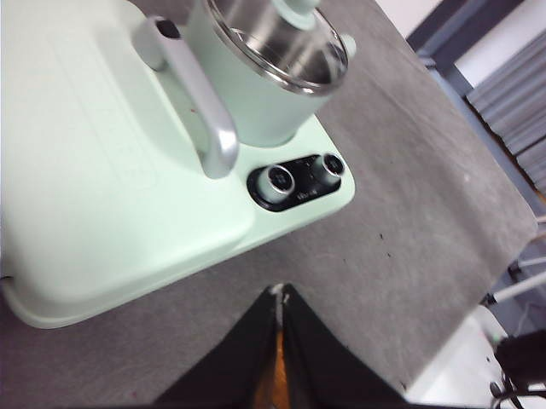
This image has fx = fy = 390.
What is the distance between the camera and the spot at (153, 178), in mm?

Looks like 271 mm.

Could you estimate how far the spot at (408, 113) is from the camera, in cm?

Maybe 75 cm.

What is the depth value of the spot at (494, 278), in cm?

Around 62 cm.

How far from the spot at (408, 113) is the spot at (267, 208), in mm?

The distance is about 505 mm.

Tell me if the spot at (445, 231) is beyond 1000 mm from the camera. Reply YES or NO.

NO

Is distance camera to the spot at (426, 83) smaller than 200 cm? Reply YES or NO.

YES

